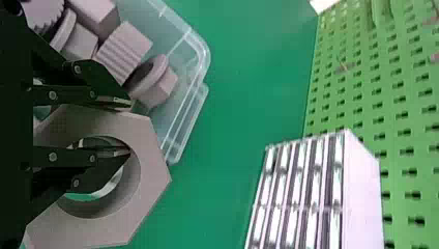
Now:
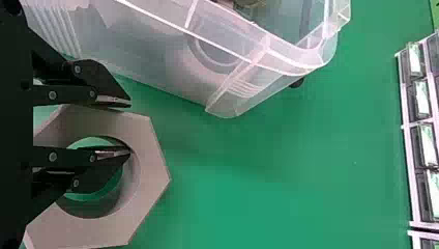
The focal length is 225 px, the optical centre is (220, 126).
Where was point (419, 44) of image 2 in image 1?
[276, 147]
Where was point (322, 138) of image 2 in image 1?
[181, 213]
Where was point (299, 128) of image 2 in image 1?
[164, 204]
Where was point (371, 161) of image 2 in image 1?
[218, 232]
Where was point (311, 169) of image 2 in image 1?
[163, 238]
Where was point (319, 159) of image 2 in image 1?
[173, 229]
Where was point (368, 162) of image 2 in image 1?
[215, 233]
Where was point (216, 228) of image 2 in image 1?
out of view
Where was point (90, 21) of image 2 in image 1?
out of view
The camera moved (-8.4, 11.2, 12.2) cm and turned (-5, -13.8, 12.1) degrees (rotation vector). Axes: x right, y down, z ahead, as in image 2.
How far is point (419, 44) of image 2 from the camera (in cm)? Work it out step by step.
In image 1: (276, 147)
Lens distortion: small
Corrected for the turn = (276, 147) rotated by (5, 13.8, -12.1) degrees = (339, 109)
Shift in x = 339 - 419 = -80 px
Pixels from centre = 339 - 220 = 119 px
Depth = (focal length * move right - pixels from centre * move ahead) / shift = (225 * (-8.4) - 119 * 12.2) / (-80) = (-1890 - 1451.8) / (-80) = -3341.8 / (-80) = 41.8 cm
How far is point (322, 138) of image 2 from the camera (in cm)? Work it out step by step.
In image 1: (181, 213)
Lens distortion: small
Corrected for the turn = (181, 213) rotated by (5, 13.8, -12.1) degrees = (252, 191)
Shift in x = 252 - 322 = -70 px
Pixels from centre = 252 - 220 = 32 px
Depth = (focal length * move right - pixels from centre * move ahead) / shift = (225 * (-8.4) - 32 * 12.2) / (-70) = (-1890 - 390.4) / (-70) = -2280.4 / (-70) = 32.6 cm
